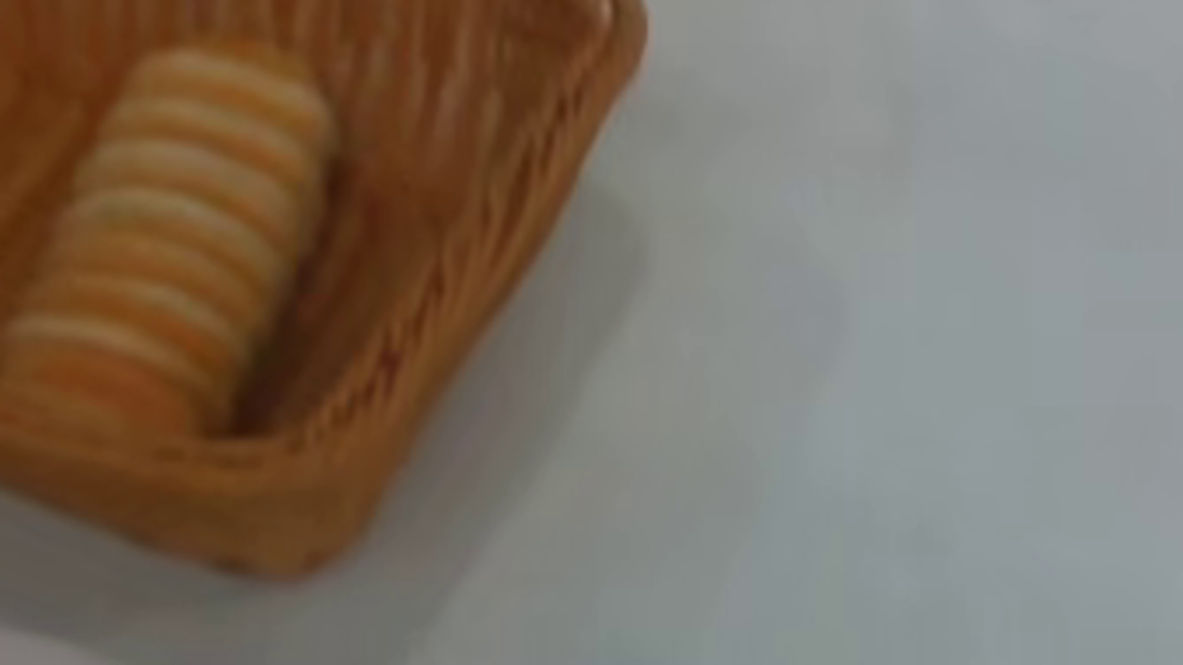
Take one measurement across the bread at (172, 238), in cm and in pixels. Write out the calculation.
True span ≈ 6.1 cm
Edges: (73, 193), (289, 291)
Span in pixels = √((289 - 73)² + (291 - 193)²) = 237 px
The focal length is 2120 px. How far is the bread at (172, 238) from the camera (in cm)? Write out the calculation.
Distance = focal length × true span / span in pixels = 2120 × 6.1 / 237 = 54.6 cm
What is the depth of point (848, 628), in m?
0.558
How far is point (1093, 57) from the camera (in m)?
0.681
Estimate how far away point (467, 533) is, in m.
0.569
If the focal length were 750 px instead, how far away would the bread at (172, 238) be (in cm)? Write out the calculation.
Distance = focal length × true span / span in pixels = 750 × 6.1 / 237 = 19.3 cm
